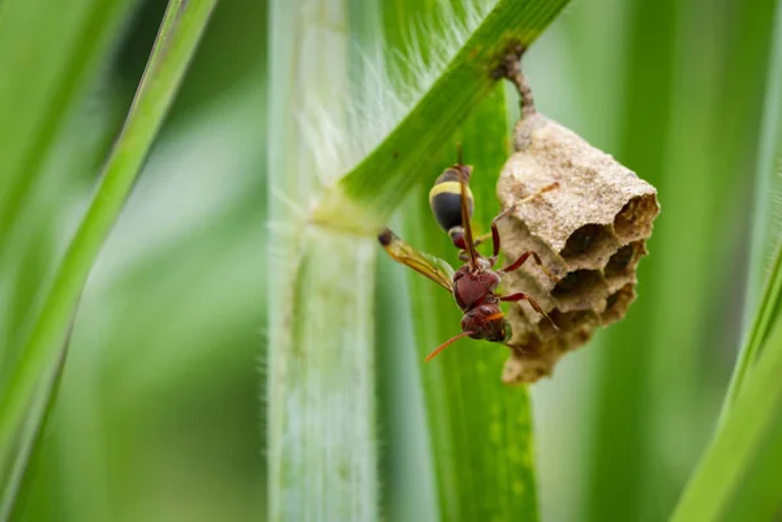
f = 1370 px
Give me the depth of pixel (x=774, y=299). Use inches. 2.4 in
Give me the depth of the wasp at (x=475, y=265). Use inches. 3.4 in
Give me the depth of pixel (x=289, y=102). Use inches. 3.1 in
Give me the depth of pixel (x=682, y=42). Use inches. 3.8 in
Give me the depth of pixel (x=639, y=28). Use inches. 3.8 in
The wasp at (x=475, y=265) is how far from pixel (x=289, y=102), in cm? 1.7 cm
